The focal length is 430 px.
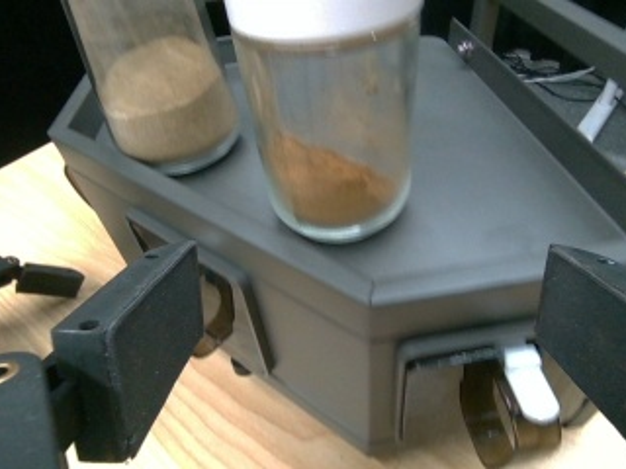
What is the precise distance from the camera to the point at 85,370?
64mm

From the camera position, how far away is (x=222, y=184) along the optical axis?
0.219 m

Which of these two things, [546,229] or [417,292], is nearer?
[417,292]

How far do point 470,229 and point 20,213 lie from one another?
35.9cm

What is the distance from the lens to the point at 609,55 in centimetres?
17.2

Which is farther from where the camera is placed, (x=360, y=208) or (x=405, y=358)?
(x=360, y=208)

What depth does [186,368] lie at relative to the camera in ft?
0.765

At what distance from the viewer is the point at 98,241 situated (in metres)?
0.326

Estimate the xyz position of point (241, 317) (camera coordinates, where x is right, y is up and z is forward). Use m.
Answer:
(-0.030, -0.035, 0.180)

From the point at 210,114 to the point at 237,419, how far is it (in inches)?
5.99

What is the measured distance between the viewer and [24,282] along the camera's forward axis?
0.266 m

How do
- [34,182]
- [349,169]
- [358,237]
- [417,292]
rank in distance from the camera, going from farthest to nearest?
[34,182]
[358,237]
[349,169]
[417,292]

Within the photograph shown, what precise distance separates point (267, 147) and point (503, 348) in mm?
111

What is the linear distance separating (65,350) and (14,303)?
283mm

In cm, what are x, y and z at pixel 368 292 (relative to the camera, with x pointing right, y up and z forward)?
(1.7, -1.7, 12.7)

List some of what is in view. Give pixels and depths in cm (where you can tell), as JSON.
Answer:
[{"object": "dark grey angular box", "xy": [505, 225]}, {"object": "small white lever", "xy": [527, 380], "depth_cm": 13.0}]

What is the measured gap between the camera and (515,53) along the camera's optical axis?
7.339ft

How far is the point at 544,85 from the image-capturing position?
82.68 inches
